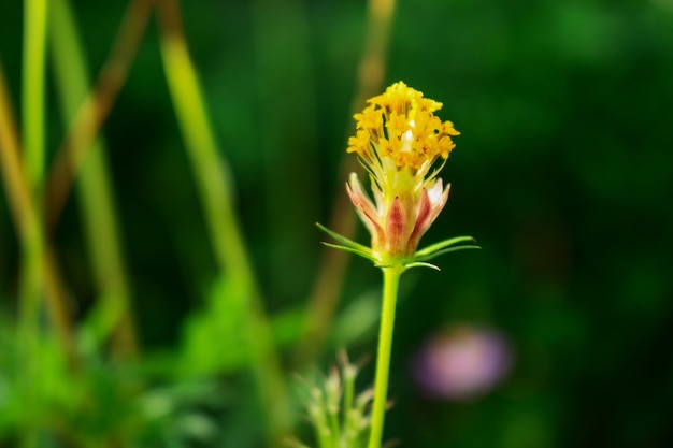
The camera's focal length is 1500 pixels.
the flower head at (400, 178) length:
0.020 meters
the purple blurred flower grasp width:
0.028 meters
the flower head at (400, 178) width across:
0.011 meters
